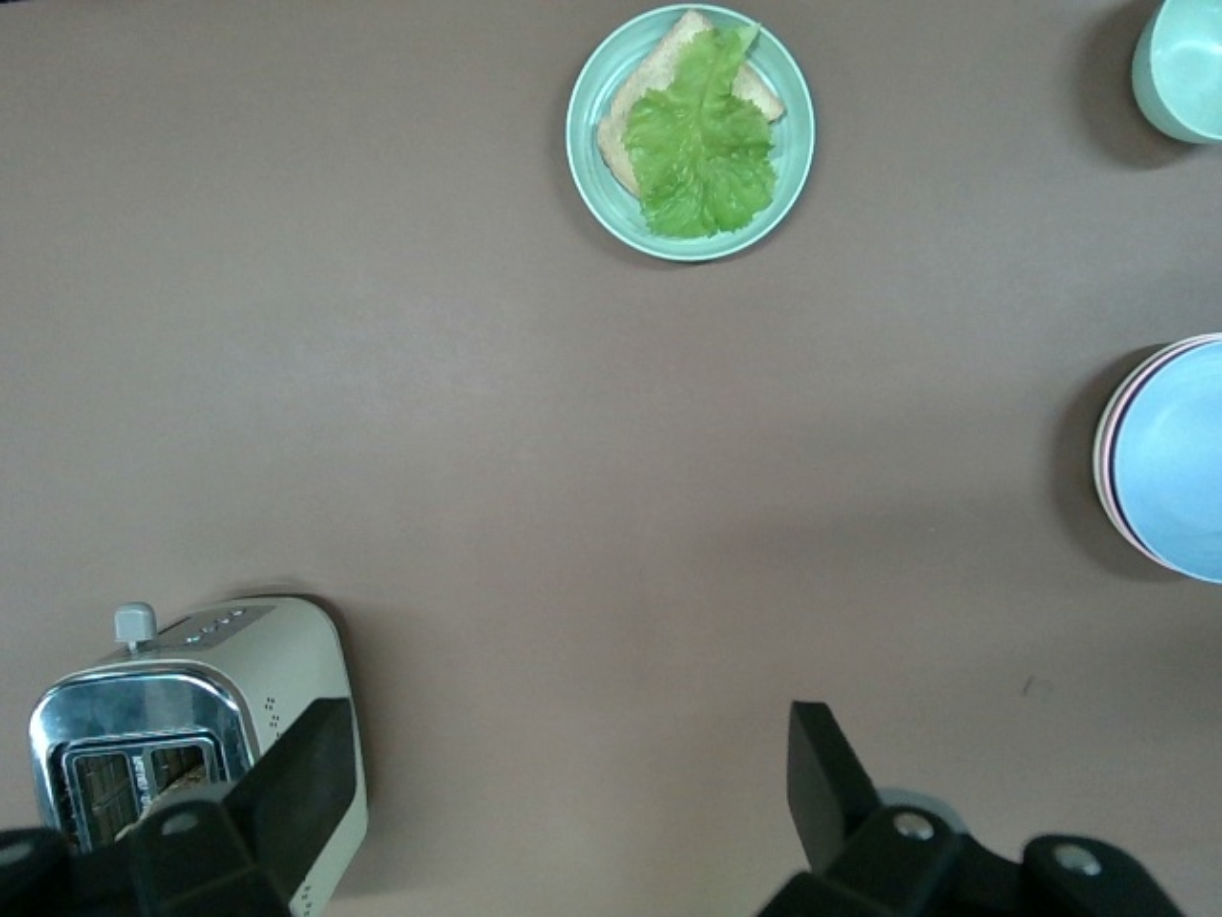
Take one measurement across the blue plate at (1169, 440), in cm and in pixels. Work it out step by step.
True size ≈ 16.5 cm
Opposite edges: (1167, 363), (1167, 566)
Size in pixels = 566 - 363 = 203 px
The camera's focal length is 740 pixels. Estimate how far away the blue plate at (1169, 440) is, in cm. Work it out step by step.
Depth = focal length * true size / size in pixels = 740 * 16.5 / 203 = 60.1 cm
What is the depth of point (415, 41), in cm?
60.8
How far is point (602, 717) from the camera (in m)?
0.668
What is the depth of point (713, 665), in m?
0.662
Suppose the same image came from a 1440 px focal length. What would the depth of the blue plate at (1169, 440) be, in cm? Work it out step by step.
Depth = focal length * true size / size in pixels = 1440 * 16.5 / 203 = 117.0 cm
